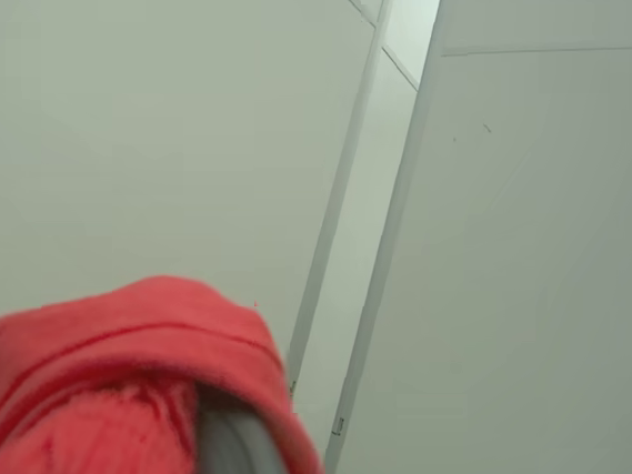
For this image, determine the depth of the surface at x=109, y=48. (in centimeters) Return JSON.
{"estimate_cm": 63.3}

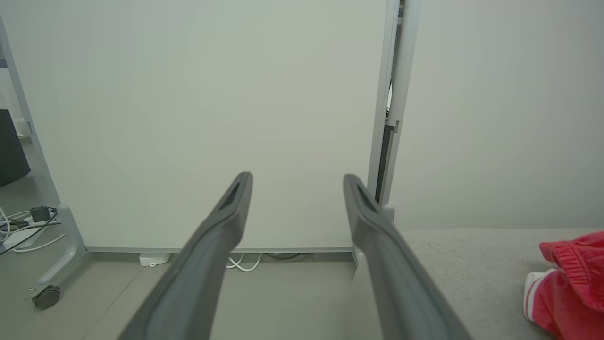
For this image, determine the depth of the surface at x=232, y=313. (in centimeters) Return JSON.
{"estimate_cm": 63.3}

